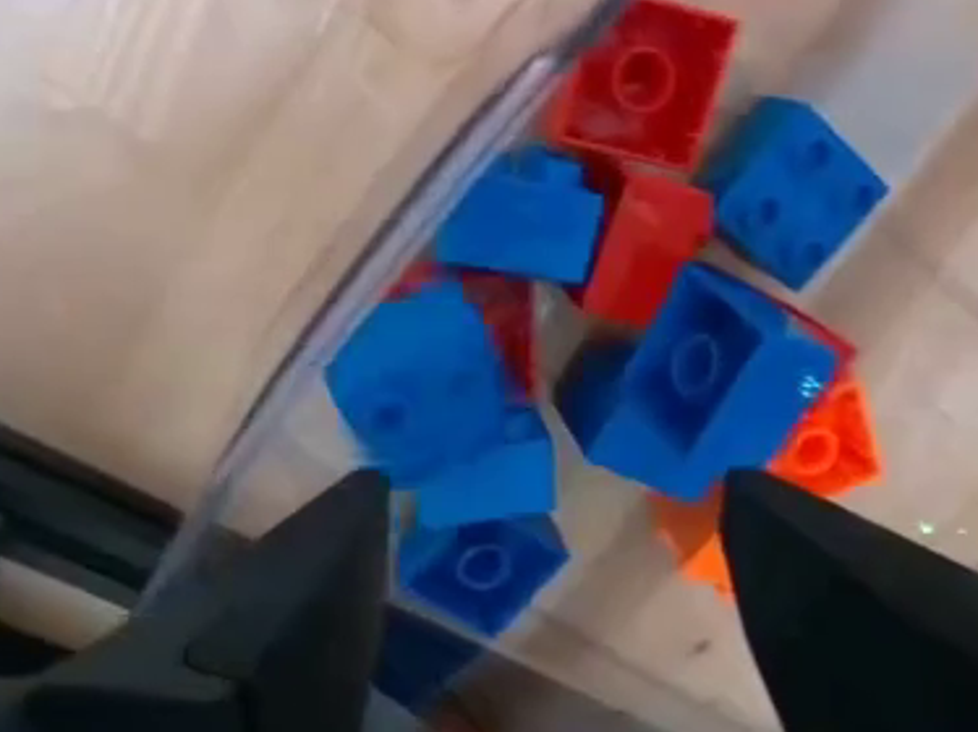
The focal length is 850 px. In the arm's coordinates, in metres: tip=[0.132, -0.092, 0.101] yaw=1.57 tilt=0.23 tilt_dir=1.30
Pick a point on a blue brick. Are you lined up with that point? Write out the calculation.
Blue brick: pixel (681, 406)
Spot straight below the gripper: (447, 328)
Offset right in the picture ≈ 0.046 m
Offset up in the picture ≈ -0.017 m
Picture right, in the arm's axes = (cos(yaw), sin(yaw)) = (cos(1.57), sin(1.57)) = (0.001, 1.000)
Picture up, in the arm's axes = (-sin(yaw), cos(yaw)) = (-1.000, 0.001)
Move = offset right * picture right + offset up * picture up = 0.046 * (0.001, 1.000) + (-0.017) * (-1.000, 0.001) = (0.017, 0.046) m
New position = tip + move = (0.132, -0.092) + (0.017, 0.046) = (0.149, -0.046) m
Length of the move = sqrt(0.017^2 + 0.046^2) = 0.049 m
Lined up (within 0.02 m)? 0.049 >= 0.02, so no
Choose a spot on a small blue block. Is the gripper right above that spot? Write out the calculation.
Small blue block: pixel (524, 226)
Spot straight below the gripper: (447, 328)
Offset right in the picture ≈ 0.016 m
Offset up in the picture ≈ 0.019 m
Picture right, in the arm's axes = (cos(yaw), sin(yaw)) = (cos(1.57), sin(1.57)) = (0.001, 1.000)
Picture up, in the arm's axes = (-sin(yaw), cos(yaw)) = (-1.000, 0.001)
Move = offset right * picture right + offset up * picture up = 0.016 * (0.001, 1.000) + 0.019 * (-1.000, 0.001) = (-0.019, 0.016) m
New position = tip + move = (0.132, -0.092) + (-0.019, 0.016) = (0.113, -0.076) m
Length of the move = sqrt((-0.019)^2 + 0.016^2) = 0.025 m
Lined up (within 0.02 m)? 0.025 >= 0.02, so no
